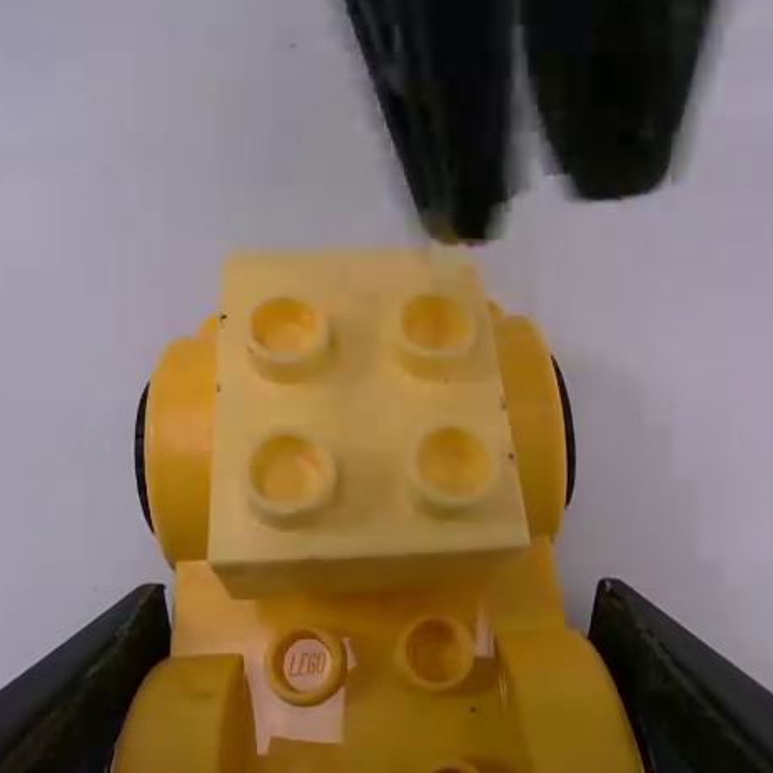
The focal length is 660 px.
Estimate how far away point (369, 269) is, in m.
0.086
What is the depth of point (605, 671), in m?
0.077
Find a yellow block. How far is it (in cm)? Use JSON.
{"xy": [364, 468], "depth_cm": 7.4}
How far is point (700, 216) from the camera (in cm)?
14.1
